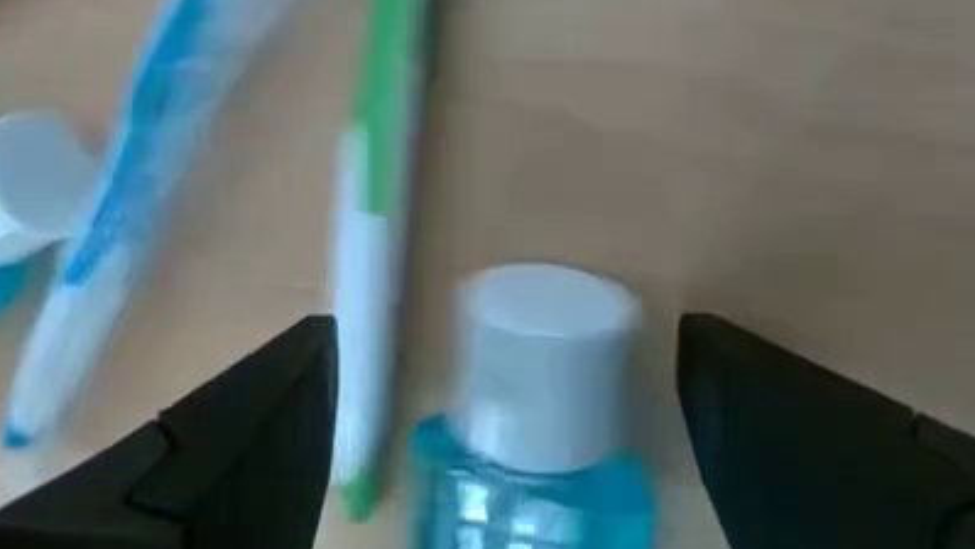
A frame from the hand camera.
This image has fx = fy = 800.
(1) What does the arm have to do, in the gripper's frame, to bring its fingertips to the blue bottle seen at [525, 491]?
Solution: right: 0 millimeters; down: 13 millimeters; back: 13 millimeters
